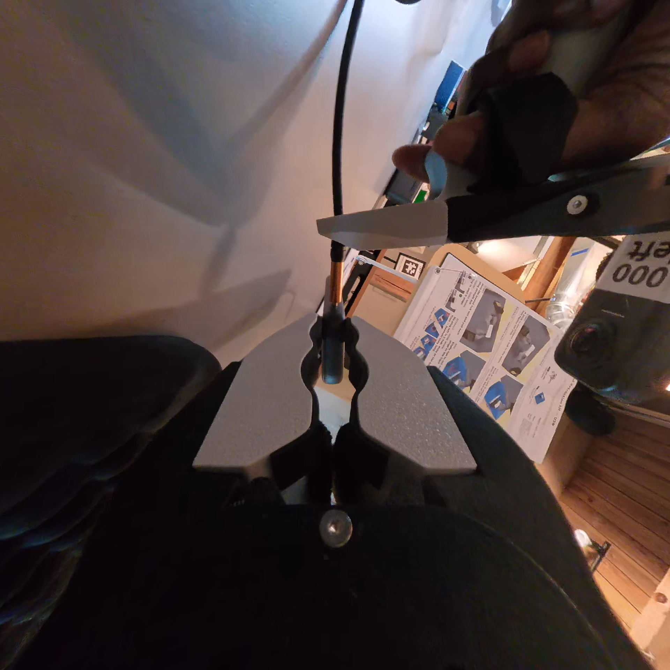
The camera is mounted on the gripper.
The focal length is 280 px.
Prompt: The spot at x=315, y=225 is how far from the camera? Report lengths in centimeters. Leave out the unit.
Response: 22.4

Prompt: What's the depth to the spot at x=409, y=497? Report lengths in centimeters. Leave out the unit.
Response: 5.8

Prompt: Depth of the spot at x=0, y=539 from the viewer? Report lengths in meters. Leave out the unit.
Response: 0.057

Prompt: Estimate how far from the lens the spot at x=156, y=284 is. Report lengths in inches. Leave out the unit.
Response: 3.5

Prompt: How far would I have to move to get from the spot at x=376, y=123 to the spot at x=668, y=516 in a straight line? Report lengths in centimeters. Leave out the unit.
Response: 332.8

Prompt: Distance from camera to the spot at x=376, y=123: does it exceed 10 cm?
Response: Yep.

